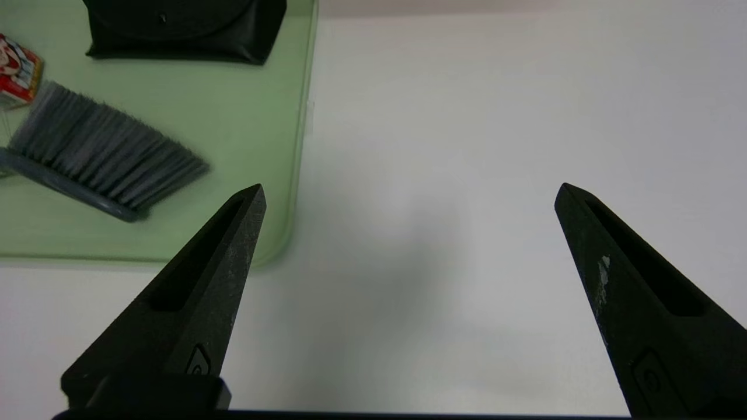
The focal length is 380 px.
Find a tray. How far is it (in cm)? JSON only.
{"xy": [226, 107], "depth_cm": 30.9}
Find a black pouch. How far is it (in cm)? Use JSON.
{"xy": [190, 30], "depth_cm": 30.0}
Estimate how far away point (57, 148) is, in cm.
26.2
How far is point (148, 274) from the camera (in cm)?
27.5
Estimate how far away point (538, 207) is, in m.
0.264
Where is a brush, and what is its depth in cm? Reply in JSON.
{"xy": [84, 149], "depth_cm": 25.3}
